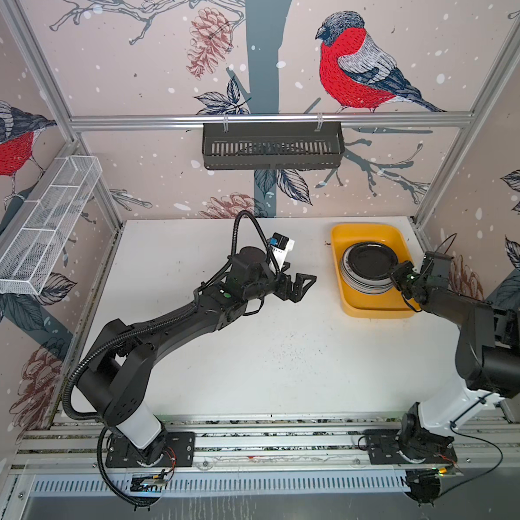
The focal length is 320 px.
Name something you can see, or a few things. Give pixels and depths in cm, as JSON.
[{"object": "black hanging wire basket", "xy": [295, 148], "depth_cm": 106.8}]
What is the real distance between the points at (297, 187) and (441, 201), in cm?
52.2
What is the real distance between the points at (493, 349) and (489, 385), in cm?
5.7
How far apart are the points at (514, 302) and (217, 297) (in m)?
0.760
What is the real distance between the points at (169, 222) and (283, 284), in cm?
67.5
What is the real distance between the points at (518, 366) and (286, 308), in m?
0.587
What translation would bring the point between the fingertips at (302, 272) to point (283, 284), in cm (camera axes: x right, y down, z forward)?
-5.7, 2.2, -8.6
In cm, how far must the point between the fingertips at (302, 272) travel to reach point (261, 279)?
14.6
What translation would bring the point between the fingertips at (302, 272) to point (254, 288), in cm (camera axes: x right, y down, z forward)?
-12.2, 2.6, -11.7
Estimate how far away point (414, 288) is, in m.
0.766
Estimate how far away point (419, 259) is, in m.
1.118
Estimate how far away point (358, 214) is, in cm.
125.5
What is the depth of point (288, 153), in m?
1.062
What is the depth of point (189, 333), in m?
0.541
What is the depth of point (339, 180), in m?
1.147
